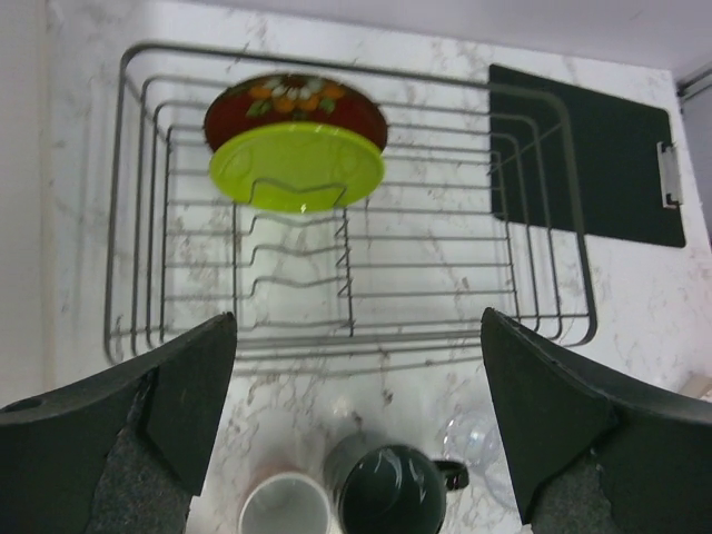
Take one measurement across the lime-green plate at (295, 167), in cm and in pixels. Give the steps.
True size: about 14.5 cm
Edge pixels: (209, 167), (384, 167)
Size in pixels = 384 - 209 = 175 px
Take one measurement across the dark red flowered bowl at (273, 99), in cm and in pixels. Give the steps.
True size: about 13.6 cm
Edge pixels: (207, 113), (378, 111)
Size in pixels = sqrt((378 - 207)^2 + (113 - 111)^2) = 171 px
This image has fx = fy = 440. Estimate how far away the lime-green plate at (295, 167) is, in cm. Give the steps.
Distance from the camera = focal length * true size / size in pixels = 440 * 14.5 / 175 = 36.5 cm
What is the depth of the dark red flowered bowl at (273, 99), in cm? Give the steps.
Distance from the camera = focal length * true size / size in pixels = 440 * 13.6 / 171 = 35.0 cm
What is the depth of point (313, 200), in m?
0.42
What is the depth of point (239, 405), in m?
0.41
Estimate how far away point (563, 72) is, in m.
0.60
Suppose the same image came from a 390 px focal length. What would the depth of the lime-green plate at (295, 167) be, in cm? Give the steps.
Distance from the camera = focal length * true size / size in pixels = 390 * 14.5 / 175 = 32.3 cm
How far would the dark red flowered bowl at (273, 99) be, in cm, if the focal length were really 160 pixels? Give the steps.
Distance from the camera = focal length * true size / size in pixels = 160 * 13.6 / 171 = 12.7 cm
